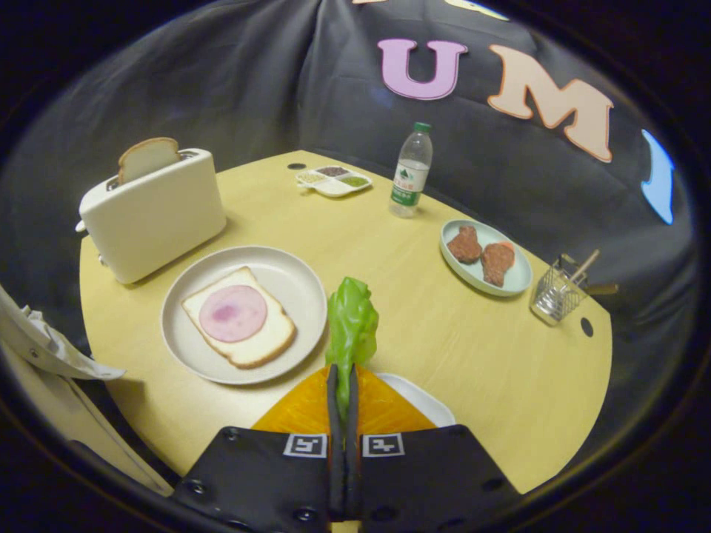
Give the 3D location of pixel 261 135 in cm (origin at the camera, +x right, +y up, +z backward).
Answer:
(-38.0, 62.2, -80.8)

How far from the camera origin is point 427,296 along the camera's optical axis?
1.158 ft

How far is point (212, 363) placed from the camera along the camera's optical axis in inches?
8.49

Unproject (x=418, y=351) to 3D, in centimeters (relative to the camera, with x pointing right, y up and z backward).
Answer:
(7.9, -12.1, -28.1)

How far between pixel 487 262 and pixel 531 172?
35.5 centimetres

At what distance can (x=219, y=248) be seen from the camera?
0.367 m

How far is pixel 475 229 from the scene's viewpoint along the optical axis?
1.593ft

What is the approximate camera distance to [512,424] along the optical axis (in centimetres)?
19.9

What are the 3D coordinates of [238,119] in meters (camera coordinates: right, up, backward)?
(-0.448, 0.668, -0.697)

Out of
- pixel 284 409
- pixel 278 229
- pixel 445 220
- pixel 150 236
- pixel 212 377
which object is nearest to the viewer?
pixel 284 409

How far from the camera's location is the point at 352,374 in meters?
0.120

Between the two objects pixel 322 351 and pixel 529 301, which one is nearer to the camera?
pixel 322 351

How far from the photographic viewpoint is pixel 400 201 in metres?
0.479

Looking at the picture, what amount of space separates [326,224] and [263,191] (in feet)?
0.712

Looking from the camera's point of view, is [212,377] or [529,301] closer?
[212,377]

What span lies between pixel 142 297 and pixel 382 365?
1.214ft

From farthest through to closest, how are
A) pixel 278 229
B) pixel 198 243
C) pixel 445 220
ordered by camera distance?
pixel 445 220
pixel 278 229
pixel 198 243

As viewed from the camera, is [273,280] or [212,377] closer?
[212,377]

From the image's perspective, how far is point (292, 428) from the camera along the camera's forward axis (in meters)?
0.072

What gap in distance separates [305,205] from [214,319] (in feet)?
1.133

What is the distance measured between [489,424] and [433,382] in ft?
0.361

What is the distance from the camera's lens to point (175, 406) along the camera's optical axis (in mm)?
171

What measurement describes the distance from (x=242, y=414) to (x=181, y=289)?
19.9cm
